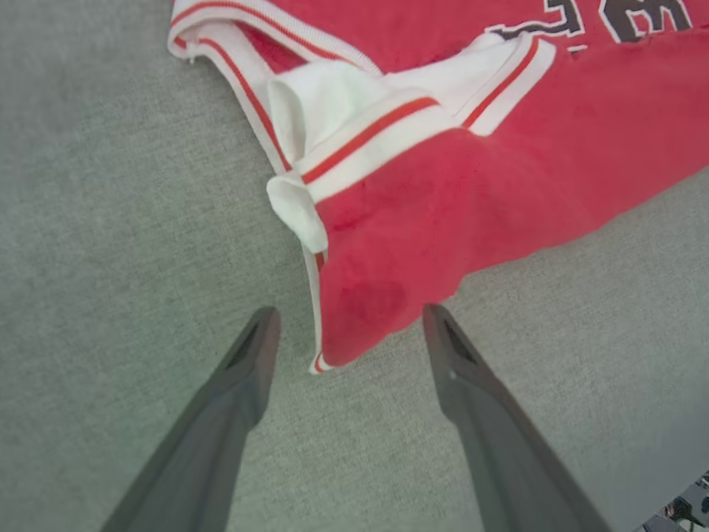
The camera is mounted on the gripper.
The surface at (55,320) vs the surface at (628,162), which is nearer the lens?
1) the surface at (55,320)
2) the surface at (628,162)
1) the surface at (55,320)
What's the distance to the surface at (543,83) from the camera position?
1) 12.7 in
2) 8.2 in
2) 8.2 in
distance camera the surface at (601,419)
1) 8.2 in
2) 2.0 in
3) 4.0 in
1) 8.2 in
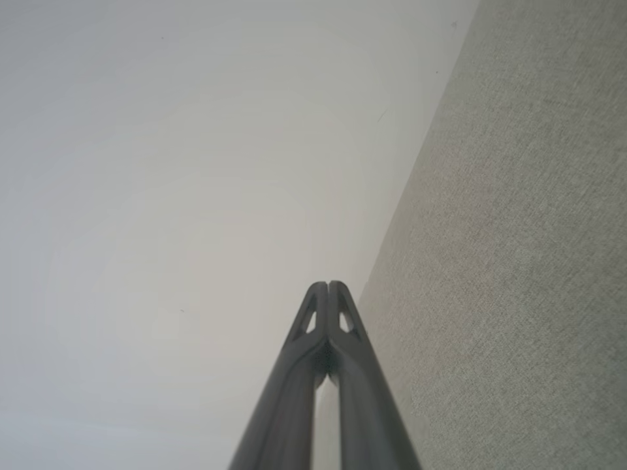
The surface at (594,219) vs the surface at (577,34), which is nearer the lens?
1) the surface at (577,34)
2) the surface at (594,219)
2) the surface at (594,219)
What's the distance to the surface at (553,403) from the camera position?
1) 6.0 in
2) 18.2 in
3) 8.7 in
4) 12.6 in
1) 6.0 in
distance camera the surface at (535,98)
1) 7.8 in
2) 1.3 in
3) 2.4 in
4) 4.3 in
1) 7.8 in
